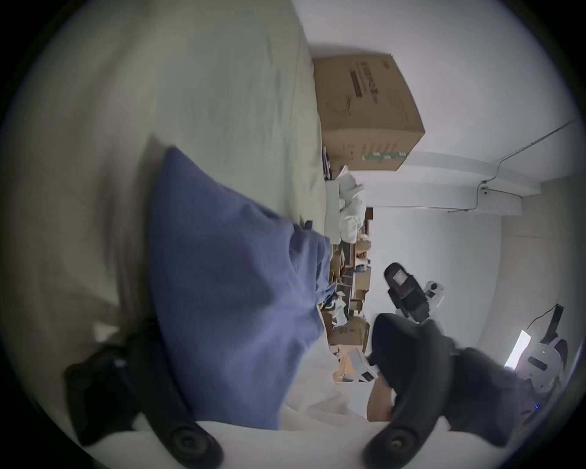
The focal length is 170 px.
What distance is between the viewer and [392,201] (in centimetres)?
256.8

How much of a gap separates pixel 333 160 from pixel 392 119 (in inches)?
17.18

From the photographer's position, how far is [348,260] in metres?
2.232

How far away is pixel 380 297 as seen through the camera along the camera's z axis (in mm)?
2627

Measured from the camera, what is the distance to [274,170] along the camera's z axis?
177 millimetres

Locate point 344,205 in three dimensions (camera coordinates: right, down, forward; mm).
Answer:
(235, -135, 771)

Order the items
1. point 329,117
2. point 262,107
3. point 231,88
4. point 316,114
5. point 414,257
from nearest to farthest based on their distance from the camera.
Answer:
point 231,88 → point 262,107 → point 316,114 → point 329,117 → point 414,257

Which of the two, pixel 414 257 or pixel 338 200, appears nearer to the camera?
pixel 338 200

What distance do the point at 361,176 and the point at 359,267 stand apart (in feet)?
4.751

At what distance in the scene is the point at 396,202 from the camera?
2547 millimetres

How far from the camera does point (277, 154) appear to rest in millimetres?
185

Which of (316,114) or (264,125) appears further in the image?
(316,114)

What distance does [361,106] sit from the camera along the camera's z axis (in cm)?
60.7

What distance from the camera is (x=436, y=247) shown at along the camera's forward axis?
2349 millimetres

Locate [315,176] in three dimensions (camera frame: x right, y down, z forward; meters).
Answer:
(0.060, -0.160, 0.448)

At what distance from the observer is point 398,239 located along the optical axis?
8.425 feet

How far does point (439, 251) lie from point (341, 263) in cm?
210.8

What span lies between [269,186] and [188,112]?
0.110m

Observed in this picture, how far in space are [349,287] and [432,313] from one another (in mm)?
2156

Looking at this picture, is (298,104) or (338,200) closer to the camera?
(298,104)

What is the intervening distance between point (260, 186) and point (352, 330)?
2.480 metres

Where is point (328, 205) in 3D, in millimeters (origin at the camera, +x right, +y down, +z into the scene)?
(147, -123, 713)

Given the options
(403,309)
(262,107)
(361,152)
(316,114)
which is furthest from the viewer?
(361,152)
